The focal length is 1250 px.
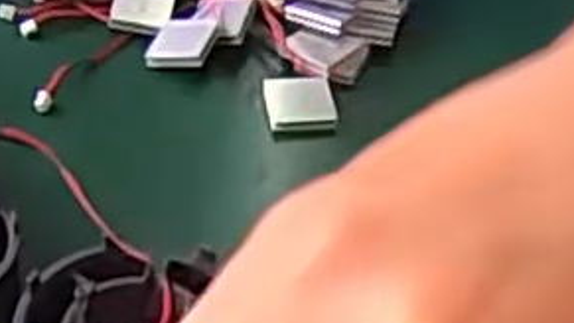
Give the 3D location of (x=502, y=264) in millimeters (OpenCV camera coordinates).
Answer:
(27, 13, 161)

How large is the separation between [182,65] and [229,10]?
0.096 feet

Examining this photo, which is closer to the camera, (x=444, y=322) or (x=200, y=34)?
(x=444, y=322)

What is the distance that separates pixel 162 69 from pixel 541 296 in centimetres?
26.1

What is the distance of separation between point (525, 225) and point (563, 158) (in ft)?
0.051

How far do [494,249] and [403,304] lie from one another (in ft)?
0.048

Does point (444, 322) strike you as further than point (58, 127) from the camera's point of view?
No

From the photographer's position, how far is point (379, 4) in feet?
1.419

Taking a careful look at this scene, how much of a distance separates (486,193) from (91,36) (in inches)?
10.53

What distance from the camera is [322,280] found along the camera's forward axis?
0.166 meters

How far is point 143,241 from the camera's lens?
396 mm

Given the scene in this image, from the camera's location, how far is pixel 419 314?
0.513 ft

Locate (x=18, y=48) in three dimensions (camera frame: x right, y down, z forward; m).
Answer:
(-0.090, -0.038, 0.415)

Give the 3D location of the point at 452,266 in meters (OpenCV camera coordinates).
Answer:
(0.021, 0.013, 0.161)

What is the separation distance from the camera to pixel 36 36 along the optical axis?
41.7 cm

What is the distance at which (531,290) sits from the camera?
6.27 inches

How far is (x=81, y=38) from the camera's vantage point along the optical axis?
16.43 inches

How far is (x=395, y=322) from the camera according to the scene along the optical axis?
0.515 feet

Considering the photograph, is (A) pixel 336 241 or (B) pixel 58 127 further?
(B) pixel 58 127

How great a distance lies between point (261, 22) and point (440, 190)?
26.1cm

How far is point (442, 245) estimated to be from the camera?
0.538 feet
